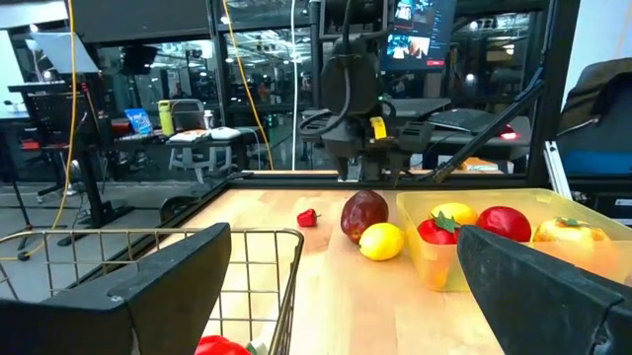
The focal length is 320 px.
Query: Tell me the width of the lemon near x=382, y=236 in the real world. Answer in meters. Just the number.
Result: 0.061
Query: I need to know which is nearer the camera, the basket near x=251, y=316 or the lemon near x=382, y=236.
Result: basket
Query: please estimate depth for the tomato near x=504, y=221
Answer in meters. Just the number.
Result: 0.416
